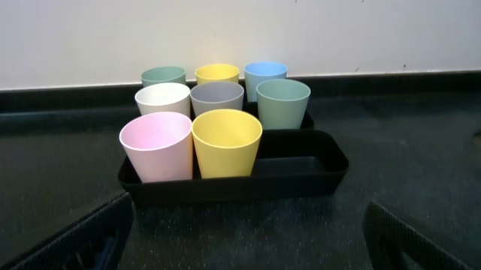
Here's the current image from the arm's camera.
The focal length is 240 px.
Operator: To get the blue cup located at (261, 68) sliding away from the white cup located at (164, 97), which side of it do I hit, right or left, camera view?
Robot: left
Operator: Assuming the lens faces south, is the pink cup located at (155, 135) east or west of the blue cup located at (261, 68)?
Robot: east
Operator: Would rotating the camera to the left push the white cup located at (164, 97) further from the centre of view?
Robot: no
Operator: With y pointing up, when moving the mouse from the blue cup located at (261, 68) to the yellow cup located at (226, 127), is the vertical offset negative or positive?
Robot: negative
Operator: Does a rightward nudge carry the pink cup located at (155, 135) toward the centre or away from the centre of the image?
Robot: toward the centre
